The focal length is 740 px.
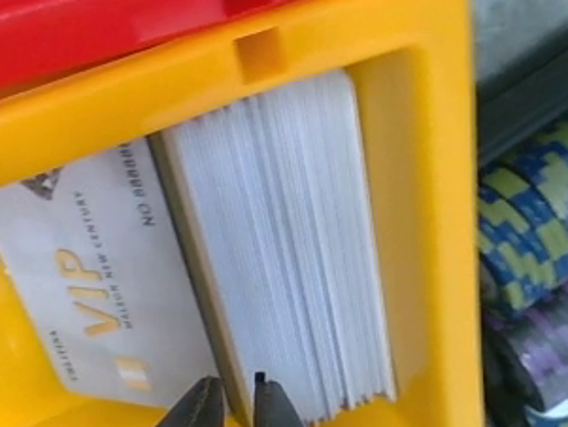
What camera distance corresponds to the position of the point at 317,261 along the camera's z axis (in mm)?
154

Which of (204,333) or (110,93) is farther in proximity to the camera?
(204,333)

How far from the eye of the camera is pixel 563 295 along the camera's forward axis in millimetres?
217

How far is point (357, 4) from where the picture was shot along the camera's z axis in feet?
0.369

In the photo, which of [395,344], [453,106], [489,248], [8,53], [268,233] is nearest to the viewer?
[8,53]

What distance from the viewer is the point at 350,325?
164 mm

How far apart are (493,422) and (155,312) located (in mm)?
116

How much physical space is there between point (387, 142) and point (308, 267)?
1.23 inches

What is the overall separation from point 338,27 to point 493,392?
0.470ft

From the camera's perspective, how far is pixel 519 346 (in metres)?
0.213

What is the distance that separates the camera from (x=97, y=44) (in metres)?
0.102

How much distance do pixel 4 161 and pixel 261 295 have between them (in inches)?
2.61

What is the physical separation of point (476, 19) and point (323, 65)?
0.373 ft

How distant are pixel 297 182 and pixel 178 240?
32 mm

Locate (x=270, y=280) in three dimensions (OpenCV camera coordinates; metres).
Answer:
(-0.003, 0.014, 0.153)

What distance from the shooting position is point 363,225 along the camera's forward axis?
0.508ft

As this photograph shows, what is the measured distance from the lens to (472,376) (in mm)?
156

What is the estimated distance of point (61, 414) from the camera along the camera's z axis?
20.7 centimetres

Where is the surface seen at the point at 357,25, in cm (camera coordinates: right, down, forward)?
(1.1, -2.7, 11.4)

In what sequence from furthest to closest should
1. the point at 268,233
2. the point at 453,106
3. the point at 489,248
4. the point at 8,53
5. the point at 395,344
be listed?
the point at 489,248
the point at 395,344
the point at 268,233
the point at 453,106
the point at 8,53

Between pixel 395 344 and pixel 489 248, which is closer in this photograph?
pixel 395 344

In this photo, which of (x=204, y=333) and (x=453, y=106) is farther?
(x=204, y=333)

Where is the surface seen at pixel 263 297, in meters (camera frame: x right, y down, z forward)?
(-0.004, 0.018, 0.153)
